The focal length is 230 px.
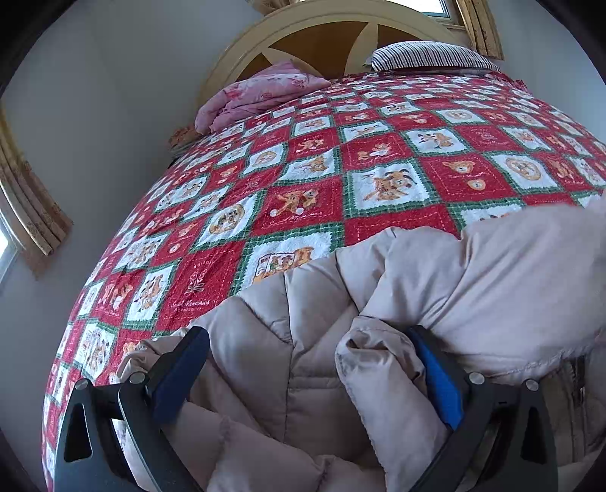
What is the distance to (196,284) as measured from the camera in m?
0.21

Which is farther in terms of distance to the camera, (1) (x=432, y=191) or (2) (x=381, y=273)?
(1) (x=432, y=191)

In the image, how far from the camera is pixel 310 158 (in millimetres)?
327

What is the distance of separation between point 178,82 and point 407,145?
1.63 metres

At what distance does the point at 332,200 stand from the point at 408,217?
0.266 feet

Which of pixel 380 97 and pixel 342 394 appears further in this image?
pixel 380 97

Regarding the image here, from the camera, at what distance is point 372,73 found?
81.1 cm

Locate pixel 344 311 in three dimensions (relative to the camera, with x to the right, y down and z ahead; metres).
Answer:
(0.022, 0.029, 0.126)

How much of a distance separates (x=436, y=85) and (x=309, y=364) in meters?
0.85

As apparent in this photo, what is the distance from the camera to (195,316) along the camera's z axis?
0.613 feet

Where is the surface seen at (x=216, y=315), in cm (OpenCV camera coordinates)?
(-5.4, 3.4, 13.3)

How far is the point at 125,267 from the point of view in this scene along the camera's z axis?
32.0 centimetres

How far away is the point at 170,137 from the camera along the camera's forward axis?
1.34 meters

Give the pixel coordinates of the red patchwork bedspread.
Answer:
[303,170]

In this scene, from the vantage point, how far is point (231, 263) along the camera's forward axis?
215mm

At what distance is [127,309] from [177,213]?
0.21 meters

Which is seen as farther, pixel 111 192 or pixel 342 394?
pixel 111 192

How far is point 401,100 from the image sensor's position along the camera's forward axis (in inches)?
16.85
